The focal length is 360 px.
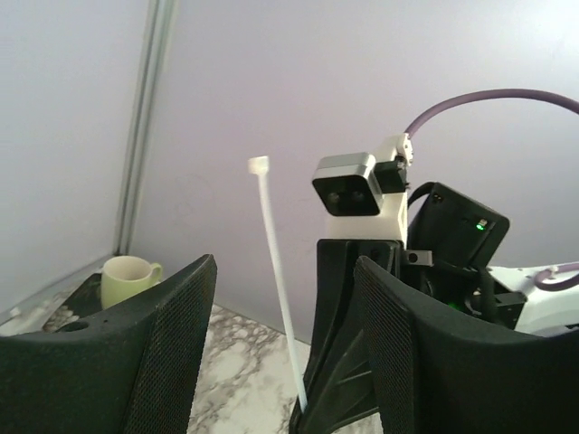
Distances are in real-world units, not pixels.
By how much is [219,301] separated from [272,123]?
0.423 metres

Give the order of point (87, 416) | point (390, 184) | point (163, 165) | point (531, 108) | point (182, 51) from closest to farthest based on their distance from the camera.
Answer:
point (87, 416)
point (390, 184)
point (531, 108)
point (182, 51)
point (163, 165)

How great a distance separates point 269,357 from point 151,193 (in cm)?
46.9

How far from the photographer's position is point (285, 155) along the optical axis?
74.4 centimetres

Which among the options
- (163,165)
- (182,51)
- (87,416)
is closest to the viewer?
(87,416)

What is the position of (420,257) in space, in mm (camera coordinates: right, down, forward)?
(83, 25, 224)

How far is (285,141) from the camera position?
735 mm

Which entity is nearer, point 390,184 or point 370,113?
point 390,184

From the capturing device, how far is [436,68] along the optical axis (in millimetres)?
631

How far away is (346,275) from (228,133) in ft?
1.964

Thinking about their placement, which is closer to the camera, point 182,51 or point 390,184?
point 390,184

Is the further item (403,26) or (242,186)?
(242,186)

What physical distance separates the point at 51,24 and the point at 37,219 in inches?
12.85

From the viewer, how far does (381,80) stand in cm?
65.9

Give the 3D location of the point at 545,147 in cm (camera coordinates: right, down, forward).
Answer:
(45.7, -12.5, 62.4)

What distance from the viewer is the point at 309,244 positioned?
2.596ft

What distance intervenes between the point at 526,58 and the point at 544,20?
5.8 centimetres

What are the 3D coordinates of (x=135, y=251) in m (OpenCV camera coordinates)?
(-0.396, 0.086, 0.908)

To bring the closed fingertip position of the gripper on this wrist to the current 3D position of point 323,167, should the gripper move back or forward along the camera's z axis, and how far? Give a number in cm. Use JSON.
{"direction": "forward", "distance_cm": 9.2}

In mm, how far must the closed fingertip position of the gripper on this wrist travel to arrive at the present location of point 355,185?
96

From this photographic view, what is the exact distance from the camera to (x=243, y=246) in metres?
0.830

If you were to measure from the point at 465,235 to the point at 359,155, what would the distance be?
0.104 m

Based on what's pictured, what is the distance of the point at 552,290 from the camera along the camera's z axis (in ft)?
1.017

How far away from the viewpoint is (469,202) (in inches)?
10.47

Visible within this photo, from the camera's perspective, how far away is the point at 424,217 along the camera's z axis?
279mm

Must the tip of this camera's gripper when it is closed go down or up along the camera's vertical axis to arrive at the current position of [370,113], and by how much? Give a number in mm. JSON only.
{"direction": "up", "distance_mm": 220}

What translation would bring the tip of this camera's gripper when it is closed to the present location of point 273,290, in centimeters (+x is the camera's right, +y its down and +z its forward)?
(-3.1, 15.5, 69.6)
